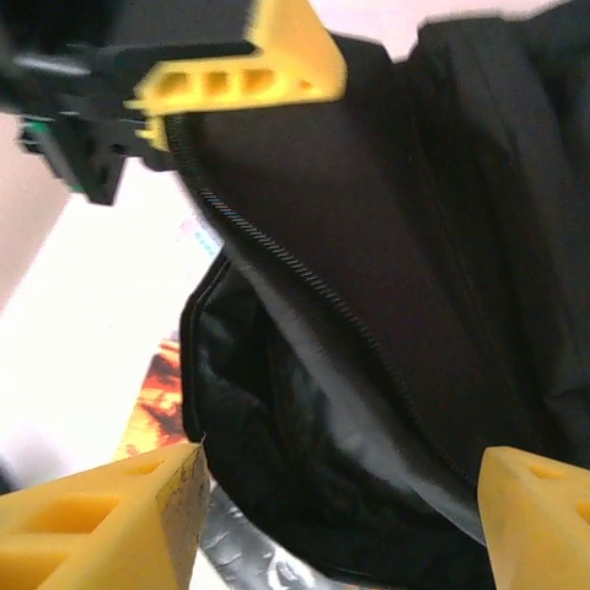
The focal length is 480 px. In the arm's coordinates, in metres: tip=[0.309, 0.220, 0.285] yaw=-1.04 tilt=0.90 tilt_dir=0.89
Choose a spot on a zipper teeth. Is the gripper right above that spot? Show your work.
Zipper teeth: pixel (187, 162)
Where the gripper would land: (504, 473)
Error right in the picture ≈ -0.044 m
Error up in the picture ≈ 0.081 m
Picture right, in the arm's axes = (cos(yaw), sin(yaw)) = (cos(-1.04), sin(-1.04)) = (0.506, -0.862)
Picture up, in the arm's axes = (-sin(yaw), cos(yaw)) = (0.862, 0.506)
Move = error right · picture right + error up · picture up = -0.044 · (0.506, -0.862) + 0.081 · (0.862, 0.506) = (0.048, 0.079) m
New position = tip + move = (0.309, 0.220) + (0.048, 0.079) = (0.357, 0.299) m
Length of the move = √(0.048² + 0.079²) = 0.092 m
Lined up (within 0.02 m)? 0.092 ≥ 0.02, so no
